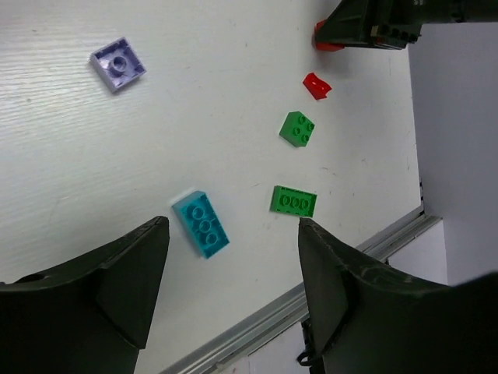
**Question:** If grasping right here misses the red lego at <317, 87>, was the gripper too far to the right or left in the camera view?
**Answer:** Left

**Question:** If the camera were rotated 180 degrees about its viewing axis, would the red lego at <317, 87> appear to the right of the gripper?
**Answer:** No

